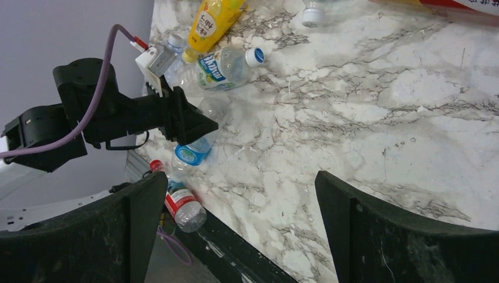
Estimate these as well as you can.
What is the fingertip distance to the red-and-white label at <182, 197>?
A) 23 cm B) 44 cm
B)
